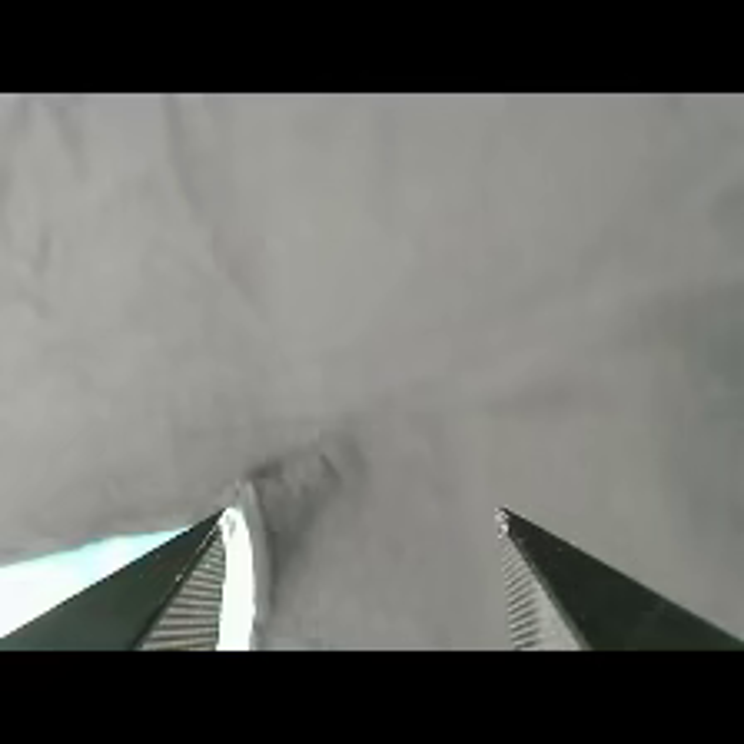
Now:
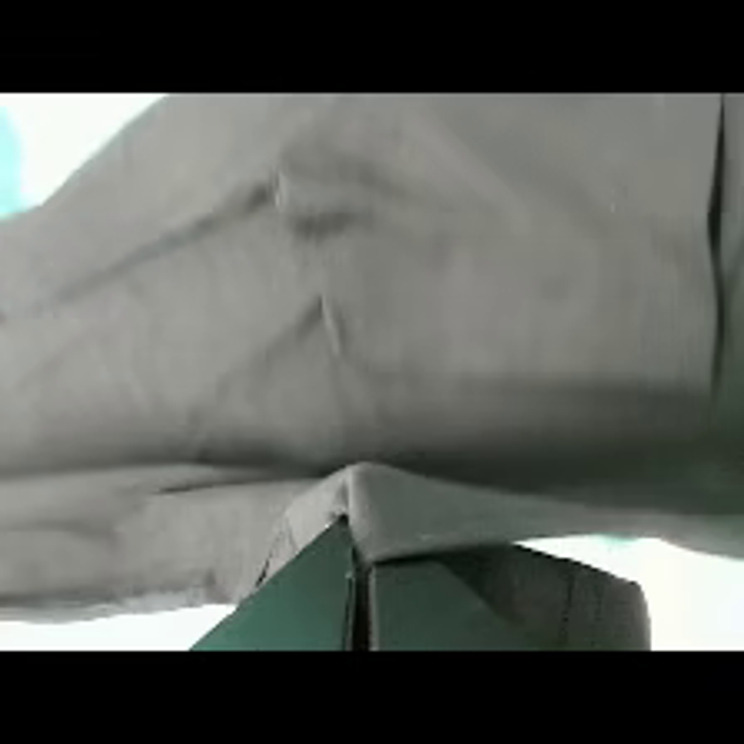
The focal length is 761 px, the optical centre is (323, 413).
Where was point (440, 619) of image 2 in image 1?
on the gripper
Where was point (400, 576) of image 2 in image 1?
on the gripper
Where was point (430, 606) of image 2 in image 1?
on the gripper
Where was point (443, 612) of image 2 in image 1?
on the gripper
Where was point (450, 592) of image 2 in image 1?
on the gripper
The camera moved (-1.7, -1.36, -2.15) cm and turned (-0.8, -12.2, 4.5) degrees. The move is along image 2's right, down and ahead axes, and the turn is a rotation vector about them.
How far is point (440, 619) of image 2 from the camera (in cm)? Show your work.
Match in image 1: it moves with the camera, so can't triangulate
Depth ≈ 11.3 cm
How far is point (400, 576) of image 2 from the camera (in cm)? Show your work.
Match in image 1: it moves with the camera, so can't triangulate
Depth ≈ 13.0 cm
